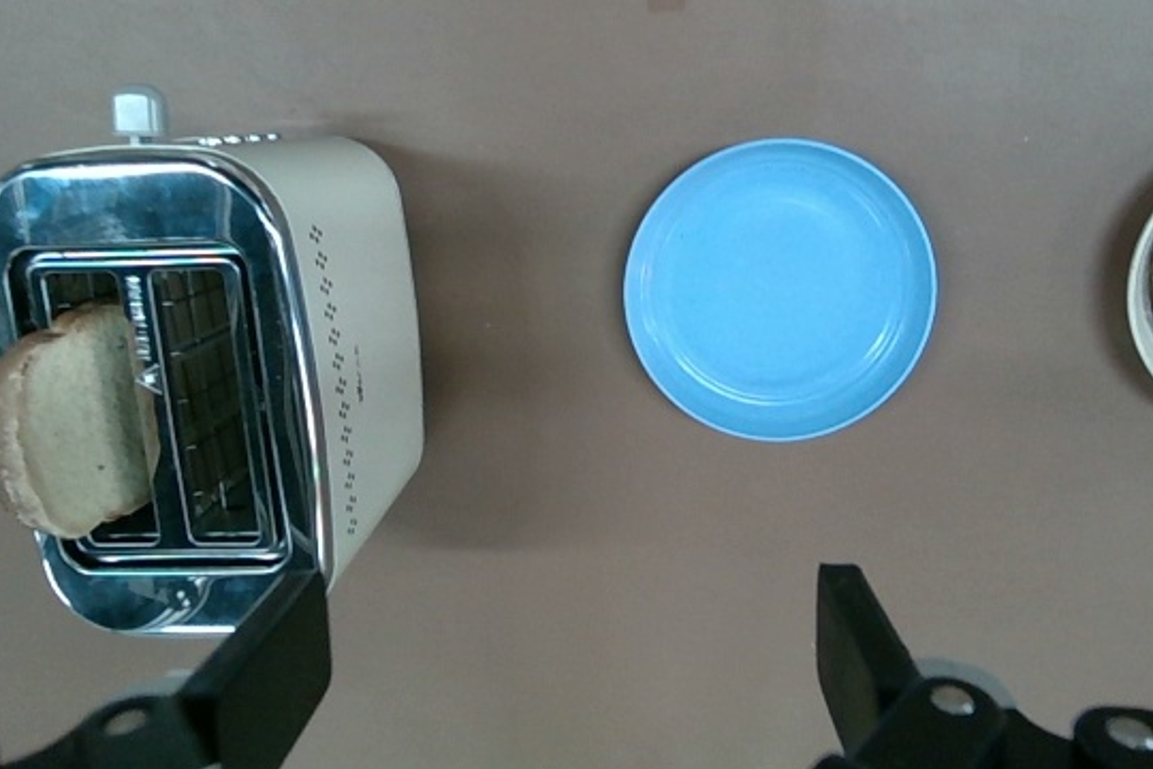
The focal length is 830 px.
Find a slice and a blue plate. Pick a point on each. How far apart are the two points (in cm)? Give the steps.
Slice: at (71, 434), depth ~ 37.7 cm
Blue plate: at (782, 270), depth ~ 54.4 cm
Difference across the image ~ 36.5 cm
Depth difference = 54.4 - 37.7 = 16.7 cm
Distance = sqrt(difference across the image**2 + depth difference**2) = sqrt(36.5**2 + 16.7**2) = 40.1 cm
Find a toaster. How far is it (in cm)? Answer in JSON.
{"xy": [250, 255], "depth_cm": 37.5}
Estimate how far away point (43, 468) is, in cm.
36.4
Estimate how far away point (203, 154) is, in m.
0.372
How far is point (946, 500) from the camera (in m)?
0.576
